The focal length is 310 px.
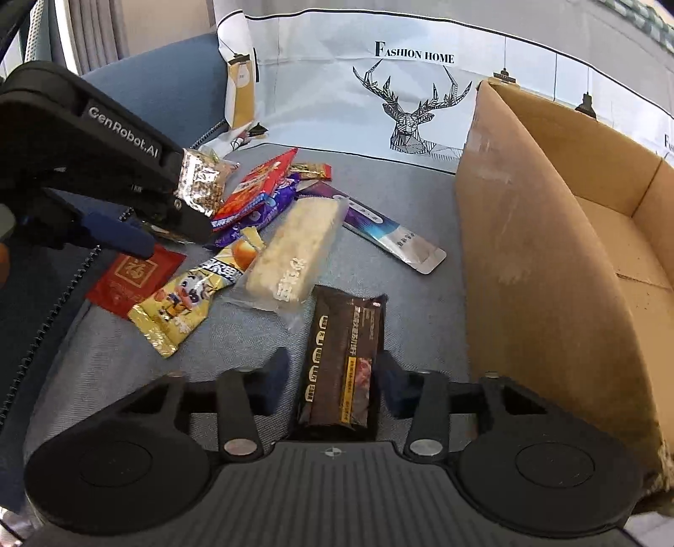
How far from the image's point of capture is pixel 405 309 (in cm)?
22.0

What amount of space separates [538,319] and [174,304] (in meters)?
0.205

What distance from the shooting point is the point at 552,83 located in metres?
0.355

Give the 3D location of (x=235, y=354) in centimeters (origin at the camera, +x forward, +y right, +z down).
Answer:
(19.3, -6.3, 4.7)

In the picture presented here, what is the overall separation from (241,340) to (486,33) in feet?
1.840

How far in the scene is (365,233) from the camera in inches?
10.40

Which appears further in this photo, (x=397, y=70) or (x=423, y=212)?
(x=397, y=70)

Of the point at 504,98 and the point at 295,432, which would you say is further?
the point at 504,98

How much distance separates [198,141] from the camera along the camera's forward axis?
0.348 m

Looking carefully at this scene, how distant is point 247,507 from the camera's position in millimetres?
40

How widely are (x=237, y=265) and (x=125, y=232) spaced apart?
0.084 metres

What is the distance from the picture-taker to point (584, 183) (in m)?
0.280

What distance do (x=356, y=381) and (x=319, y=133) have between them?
367mm

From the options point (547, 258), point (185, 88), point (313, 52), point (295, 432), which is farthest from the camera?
point (313, 52)

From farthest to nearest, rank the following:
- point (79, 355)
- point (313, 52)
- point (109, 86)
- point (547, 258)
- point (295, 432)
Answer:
1. point (313, 52)
2. point (109, 86)
3. point (79, 355)
4. point (295, 432)
5. point (547, 258)

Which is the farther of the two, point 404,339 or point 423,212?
point 423,212

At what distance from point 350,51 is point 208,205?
14.47 inches

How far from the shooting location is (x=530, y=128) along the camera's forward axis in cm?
26.1

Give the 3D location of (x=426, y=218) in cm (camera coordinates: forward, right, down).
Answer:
(29.3, 9.1, -6.2)

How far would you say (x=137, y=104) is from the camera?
0.742 feet

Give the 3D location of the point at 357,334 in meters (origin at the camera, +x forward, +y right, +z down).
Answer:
(0.191, 0.014, 0.032)

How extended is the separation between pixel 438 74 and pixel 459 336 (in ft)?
1.374

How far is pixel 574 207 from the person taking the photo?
0.306 ft
